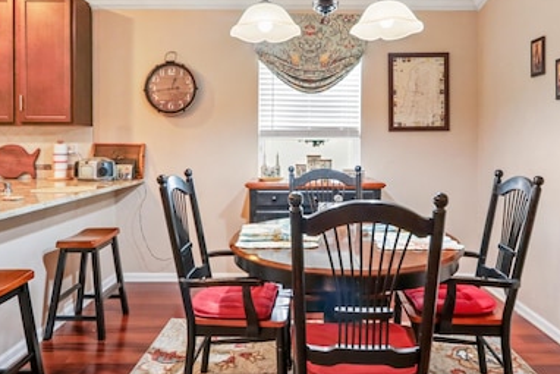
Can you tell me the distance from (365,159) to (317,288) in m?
2.50

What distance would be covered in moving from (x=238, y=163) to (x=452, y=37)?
2.29m

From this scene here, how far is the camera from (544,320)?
2768 mm

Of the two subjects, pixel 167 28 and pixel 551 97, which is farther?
pixel 167 28

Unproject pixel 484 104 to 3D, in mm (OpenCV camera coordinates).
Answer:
(1819, -731, 3585)

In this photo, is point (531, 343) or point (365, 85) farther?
point (365, 85)

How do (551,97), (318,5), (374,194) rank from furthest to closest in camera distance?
1. (374,194)
2. (551,97)
3. (318,5)

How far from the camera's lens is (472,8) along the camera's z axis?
362 centimetres

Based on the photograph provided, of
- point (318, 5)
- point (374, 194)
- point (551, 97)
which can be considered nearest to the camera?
point (318, 5)

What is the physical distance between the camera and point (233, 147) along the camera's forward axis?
3919 millimetres

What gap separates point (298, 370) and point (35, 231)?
2050 millimetres

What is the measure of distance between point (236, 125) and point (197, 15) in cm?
107

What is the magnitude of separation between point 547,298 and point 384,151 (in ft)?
5.66

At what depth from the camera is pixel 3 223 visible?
8.02 ft

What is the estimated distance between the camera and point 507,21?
121 inches

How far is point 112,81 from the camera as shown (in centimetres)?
394

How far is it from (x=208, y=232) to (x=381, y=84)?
2090mm

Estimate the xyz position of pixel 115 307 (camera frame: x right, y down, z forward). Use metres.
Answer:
(-1.25, 0.91, 3.47)

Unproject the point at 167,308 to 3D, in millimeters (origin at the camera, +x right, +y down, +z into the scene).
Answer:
(-832, 903, 3376)

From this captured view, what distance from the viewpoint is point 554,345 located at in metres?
2.58

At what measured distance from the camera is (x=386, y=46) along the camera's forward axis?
12.2 feet

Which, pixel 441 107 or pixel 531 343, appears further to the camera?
pixel 441 107

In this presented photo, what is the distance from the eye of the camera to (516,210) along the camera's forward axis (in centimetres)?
203
